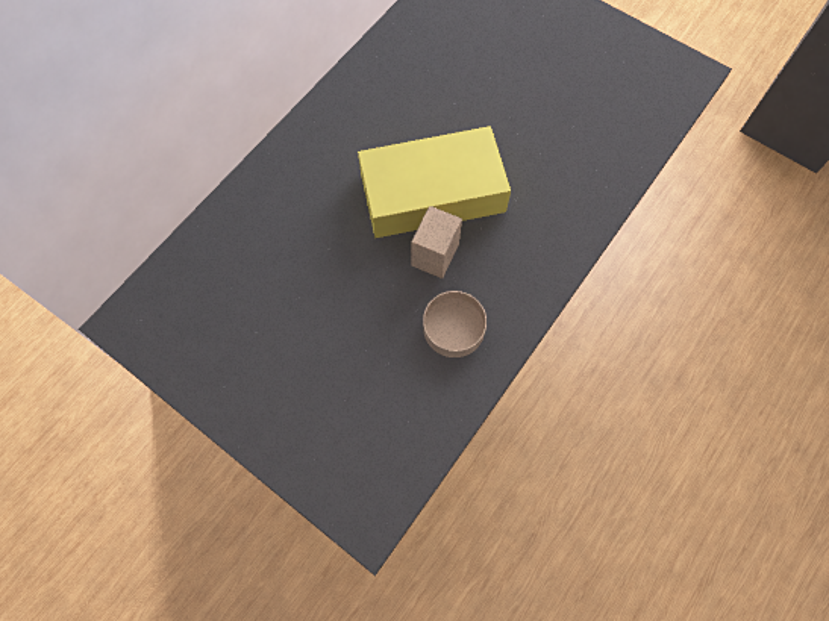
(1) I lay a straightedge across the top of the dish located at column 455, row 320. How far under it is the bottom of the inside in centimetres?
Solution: 2.4cm.
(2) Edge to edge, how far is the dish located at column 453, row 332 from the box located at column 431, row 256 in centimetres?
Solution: 3.3cm.
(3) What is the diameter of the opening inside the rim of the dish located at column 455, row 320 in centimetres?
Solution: 8.4cm.
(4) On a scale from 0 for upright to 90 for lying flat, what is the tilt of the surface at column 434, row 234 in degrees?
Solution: 90 deg.
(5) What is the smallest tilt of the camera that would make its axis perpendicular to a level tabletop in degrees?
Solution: 20 deg.
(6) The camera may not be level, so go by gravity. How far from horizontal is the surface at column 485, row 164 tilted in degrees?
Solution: 0 deg.
